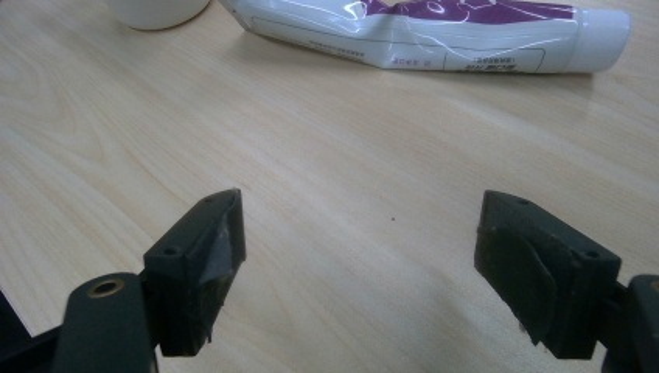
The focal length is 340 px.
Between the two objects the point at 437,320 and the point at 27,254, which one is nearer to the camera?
the point at 437,320

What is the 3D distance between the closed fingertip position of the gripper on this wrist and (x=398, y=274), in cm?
3.8

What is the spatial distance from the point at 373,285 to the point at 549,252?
71 mm

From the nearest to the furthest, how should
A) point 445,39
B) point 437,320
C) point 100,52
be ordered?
point 437,320, point 445,39, point 100,52

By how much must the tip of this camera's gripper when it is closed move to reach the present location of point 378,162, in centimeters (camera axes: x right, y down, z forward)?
(1.4, -1.8, 4.5)

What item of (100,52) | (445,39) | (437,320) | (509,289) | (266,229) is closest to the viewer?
(509,289)

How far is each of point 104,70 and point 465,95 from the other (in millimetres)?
212

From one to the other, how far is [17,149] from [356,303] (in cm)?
19.5

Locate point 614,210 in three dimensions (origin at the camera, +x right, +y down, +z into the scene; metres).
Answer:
(0.116, 0.010, 0.136)

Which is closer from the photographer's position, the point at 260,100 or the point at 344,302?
the point at 344,302

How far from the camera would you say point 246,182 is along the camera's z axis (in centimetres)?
15.7

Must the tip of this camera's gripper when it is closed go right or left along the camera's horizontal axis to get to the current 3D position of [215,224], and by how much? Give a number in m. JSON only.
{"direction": "left", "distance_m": 0.035}

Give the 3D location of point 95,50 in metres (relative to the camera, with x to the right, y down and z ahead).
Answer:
(-0.152, -0.088, 0.218)

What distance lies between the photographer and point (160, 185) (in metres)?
0.161

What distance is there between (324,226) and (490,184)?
74mm

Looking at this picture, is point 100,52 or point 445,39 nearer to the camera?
point 445,39

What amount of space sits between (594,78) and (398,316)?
15.8 centimetres

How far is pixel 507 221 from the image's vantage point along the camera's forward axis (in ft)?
0.274

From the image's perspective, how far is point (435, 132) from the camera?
163 mm

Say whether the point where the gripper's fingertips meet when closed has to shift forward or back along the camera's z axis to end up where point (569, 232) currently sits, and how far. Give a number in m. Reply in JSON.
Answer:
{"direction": "back", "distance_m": 0.042}

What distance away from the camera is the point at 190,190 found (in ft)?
0.518

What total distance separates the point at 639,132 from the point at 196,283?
19.3 centimetres

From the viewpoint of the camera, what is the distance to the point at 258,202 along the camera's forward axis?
151 millimetres

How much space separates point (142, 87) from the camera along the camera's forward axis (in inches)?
7.72

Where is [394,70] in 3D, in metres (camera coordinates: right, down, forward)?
(0.036, -0.063, 0.185)

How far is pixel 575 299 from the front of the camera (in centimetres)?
6.4

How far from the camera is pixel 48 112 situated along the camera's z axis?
0.192 metres
